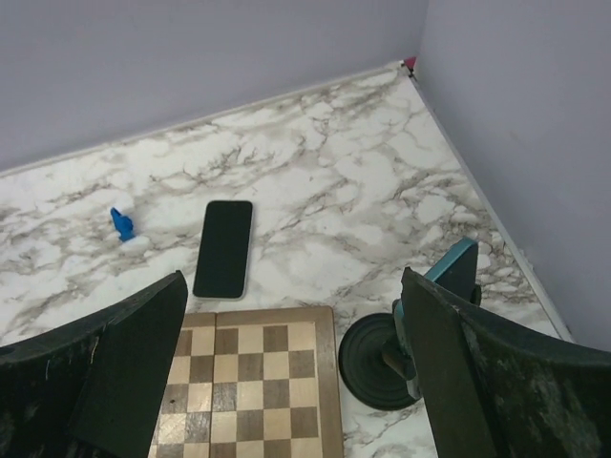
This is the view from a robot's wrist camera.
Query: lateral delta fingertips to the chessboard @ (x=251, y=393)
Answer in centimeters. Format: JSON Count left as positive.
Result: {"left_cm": 5.8}
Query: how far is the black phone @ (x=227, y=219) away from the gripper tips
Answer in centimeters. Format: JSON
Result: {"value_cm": 40.5}
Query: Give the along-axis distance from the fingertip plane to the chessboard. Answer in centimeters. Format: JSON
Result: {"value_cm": 5.2}
